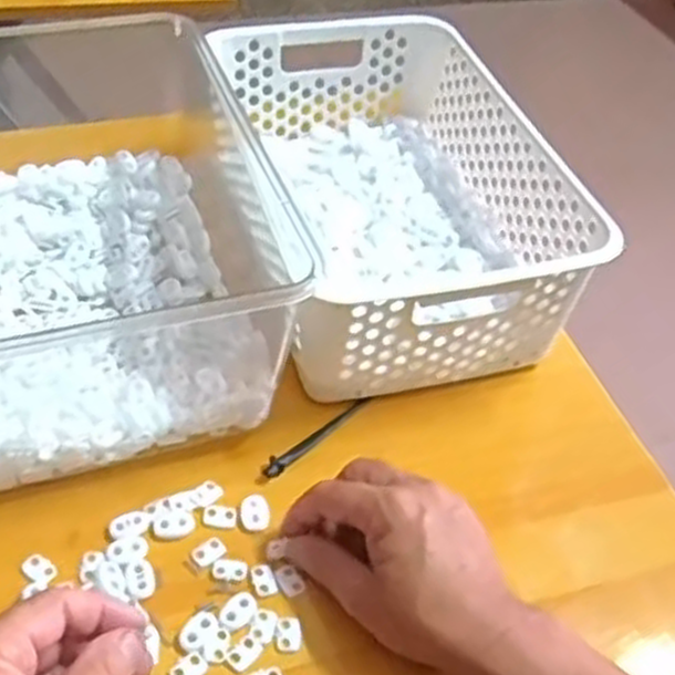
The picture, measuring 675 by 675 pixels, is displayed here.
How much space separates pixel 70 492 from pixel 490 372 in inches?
10.91

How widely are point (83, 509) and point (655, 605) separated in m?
0.345

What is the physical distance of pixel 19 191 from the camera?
0.640 metres

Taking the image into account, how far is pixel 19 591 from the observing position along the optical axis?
18.43 inches

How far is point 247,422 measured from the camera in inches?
20.87

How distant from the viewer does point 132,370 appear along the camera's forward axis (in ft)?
1.862

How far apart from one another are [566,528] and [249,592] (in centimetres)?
21.3

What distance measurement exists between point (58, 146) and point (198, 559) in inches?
13.64

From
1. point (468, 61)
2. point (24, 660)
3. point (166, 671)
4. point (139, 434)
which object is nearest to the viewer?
point (24, 660)

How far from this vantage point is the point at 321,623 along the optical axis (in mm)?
468

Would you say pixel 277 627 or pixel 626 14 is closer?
pixel 277 627

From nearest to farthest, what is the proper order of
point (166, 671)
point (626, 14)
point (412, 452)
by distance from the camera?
point (166, 671) < point (412, 452) < point (626, 14)

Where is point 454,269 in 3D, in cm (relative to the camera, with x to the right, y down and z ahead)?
(8.1, -4.7, 61.7)

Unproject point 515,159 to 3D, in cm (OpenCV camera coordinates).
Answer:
(12.6, -12.6, 63.6)

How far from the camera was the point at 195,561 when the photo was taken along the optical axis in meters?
0.490

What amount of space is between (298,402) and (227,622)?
0.154m

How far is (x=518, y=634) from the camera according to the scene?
0.423m

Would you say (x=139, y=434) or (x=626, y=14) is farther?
(x=626, y=14)

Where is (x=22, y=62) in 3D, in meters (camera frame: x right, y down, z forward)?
(-0.487, -0.425, 1.369)

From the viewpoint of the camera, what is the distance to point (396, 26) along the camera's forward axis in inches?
28.23

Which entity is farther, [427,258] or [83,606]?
[427,258]

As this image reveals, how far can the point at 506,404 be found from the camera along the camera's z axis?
0.596 m

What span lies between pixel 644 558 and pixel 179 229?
1.239 feet
